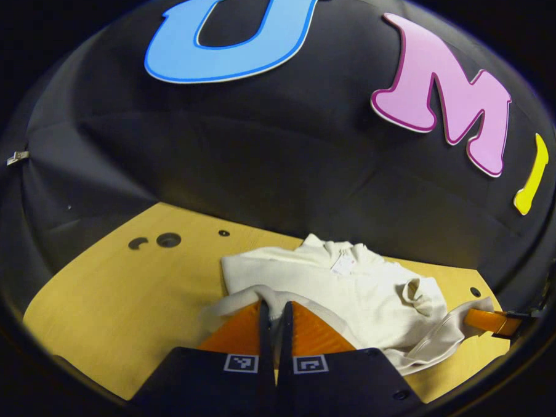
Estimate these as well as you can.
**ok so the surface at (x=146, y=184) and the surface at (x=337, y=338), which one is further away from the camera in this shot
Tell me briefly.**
The surface at (x=146, y=184) lies farther out.

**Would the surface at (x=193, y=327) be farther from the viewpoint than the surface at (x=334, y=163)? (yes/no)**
No.

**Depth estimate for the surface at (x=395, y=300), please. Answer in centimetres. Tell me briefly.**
Approximately 27.0 centimetres.

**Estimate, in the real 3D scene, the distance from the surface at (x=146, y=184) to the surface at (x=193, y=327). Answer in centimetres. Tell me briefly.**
About 40.7 centimetres, straight-line.

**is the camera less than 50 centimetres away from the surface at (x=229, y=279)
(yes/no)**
Yes.

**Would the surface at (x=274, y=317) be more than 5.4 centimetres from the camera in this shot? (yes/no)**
Yes.

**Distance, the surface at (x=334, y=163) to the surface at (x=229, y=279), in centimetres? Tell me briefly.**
The distance is about 26.9 centimetres.

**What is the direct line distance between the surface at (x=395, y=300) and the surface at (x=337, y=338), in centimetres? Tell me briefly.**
~28.1 centimetres

